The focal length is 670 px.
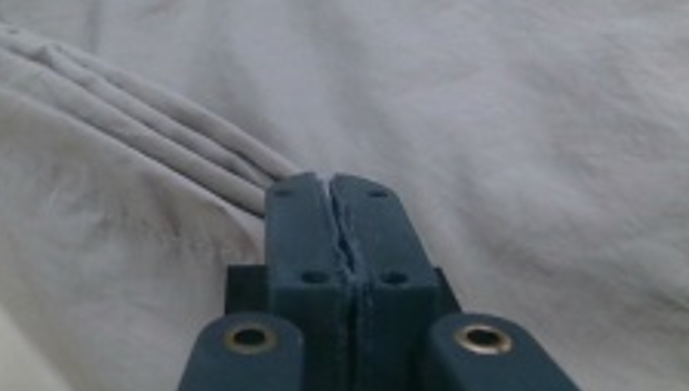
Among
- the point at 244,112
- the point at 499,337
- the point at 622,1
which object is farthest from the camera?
the point at 622,1

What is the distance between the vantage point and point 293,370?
65 mm

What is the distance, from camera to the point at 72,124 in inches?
7.12

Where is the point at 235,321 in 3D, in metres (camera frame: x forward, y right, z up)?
(0.073, -0.012, -0.014)

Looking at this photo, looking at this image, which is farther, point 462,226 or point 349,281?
point 462,226

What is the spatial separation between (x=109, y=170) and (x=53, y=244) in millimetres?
28

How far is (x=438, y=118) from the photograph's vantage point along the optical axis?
0.709 feet

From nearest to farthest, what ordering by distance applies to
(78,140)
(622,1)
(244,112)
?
(78,140)
(244,112)
(622,1)

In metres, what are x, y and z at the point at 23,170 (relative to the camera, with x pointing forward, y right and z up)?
(0.186, -0.094, 0.007)

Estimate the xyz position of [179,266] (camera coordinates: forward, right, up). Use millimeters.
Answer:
(182, -46, -20)

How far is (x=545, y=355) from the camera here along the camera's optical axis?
0.070 meters

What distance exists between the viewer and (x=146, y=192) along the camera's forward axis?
0.178m

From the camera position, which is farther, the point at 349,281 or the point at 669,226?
the point at 669,226

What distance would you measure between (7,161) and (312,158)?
0.091 m

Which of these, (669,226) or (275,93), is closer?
(669,226)

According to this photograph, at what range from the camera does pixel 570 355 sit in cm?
17.1

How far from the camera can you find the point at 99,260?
182mm

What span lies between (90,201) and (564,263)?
13.0 cm

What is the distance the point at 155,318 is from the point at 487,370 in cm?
13.0

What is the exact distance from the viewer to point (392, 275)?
83 mm

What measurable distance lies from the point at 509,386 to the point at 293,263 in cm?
3.1

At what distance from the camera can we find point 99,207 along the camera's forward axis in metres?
0.184
